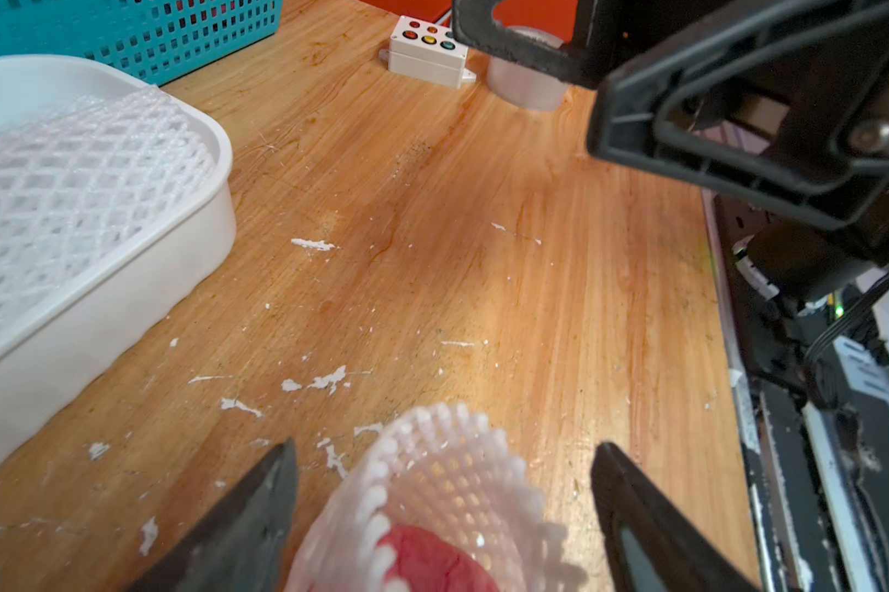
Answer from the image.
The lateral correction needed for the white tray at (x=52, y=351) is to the left.
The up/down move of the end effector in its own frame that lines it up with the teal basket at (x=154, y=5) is 119 mm up.
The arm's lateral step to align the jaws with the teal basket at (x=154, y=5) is 216 mm to the left.
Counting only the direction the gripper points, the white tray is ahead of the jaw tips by 50 mm.
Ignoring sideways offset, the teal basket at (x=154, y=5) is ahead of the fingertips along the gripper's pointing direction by 257 mm.
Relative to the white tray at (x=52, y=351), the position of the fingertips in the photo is lower.
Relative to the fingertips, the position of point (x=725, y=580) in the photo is lower.
